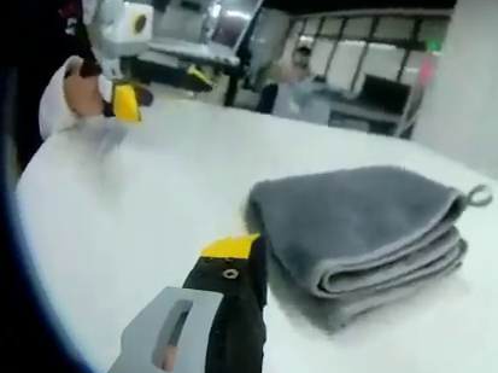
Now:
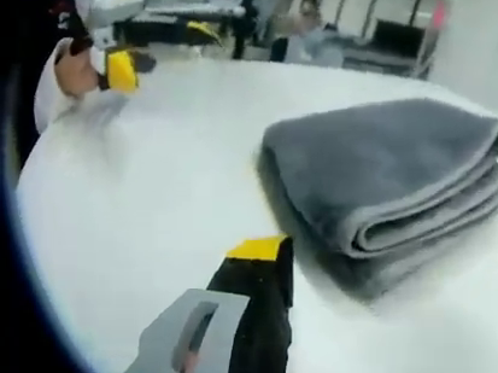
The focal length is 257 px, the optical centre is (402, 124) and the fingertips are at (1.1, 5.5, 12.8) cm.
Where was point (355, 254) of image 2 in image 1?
[319, 294]
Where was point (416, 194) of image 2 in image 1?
[375, 251]
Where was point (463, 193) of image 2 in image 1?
[419, 252]
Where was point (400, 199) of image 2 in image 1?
[361, 255]
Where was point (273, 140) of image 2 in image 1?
[259, 196]
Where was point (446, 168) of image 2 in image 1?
[406, 230]
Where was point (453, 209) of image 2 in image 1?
[408, 265]
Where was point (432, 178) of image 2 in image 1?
[391, 238]
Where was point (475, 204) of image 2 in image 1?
[429, 261]
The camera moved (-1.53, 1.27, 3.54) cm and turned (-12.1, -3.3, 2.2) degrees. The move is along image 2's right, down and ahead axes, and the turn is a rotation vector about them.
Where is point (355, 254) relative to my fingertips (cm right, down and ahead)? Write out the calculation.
In image 1: (319, 294)
Lens distortion: too large to triangulate
Depth by eye ≈ 11.4 cm
Right of the camera ≈ -2.3 cm
Down from the camera ≈ 6.4 cm
From the fingertips = (right, down, depth) - fingertips = (-2.3, 6.4, 11.4) - (1.1, 5.5, 12.8) = (-3.4, 0.9, -1.4) cm
Would the fingertips close on that exact spot? maybe
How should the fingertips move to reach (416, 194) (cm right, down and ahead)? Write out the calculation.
In image 1: (375, 251)
Lens distortion: too large to triangulate
Depth by eye ≈ 15.3 cm
Right of the camera = (x - centre x) * depth / focal length = (416 - 402) * 15.3 / 257 = 0.8 cm
Down from the camera = (y - centre y) * depth / focal length = (194 - 124) * 15.3 / 257 = 4.2 cm
From the fingertips = (right, down, depth) - fingertips = (0.8, 4.2, 15.3) - (1.1, 5.5, 12.8) = (-0.3, -1.3, 2.5) cm
Would the fingertips close on that exact spot? no
